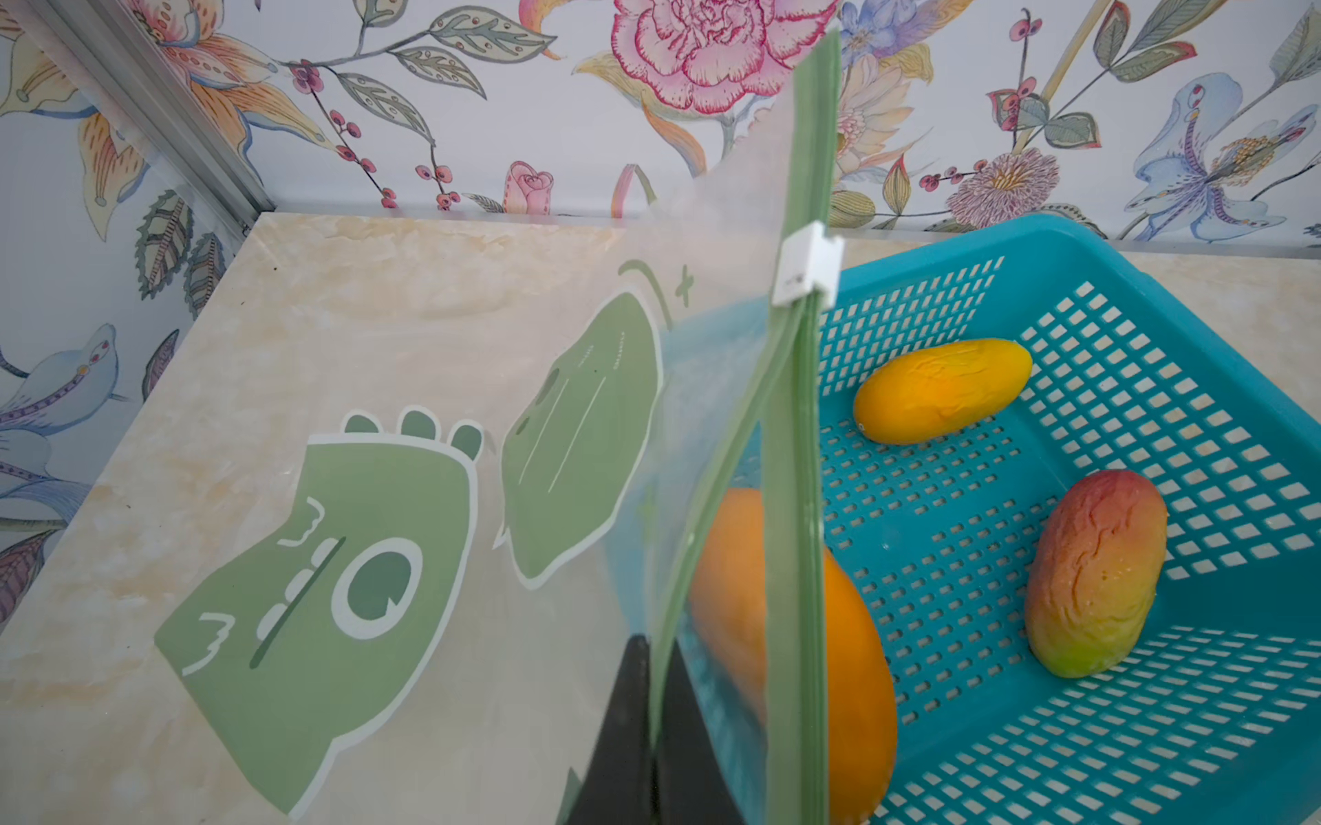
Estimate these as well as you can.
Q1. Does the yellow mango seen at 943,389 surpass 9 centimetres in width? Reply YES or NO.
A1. NO

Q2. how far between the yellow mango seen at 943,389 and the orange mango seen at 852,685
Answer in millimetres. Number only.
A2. 182

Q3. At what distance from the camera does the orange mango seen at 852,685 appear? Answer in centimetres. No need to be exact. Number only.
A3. 20

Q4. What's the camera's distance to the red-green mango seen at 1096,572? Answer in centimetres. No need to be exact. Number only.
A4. 25

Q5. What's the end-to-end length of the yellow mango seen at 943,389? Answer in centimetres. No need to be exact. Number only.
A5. 12

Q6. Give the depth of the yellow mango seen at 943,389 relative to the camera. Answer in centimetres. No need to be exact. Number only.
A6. 29

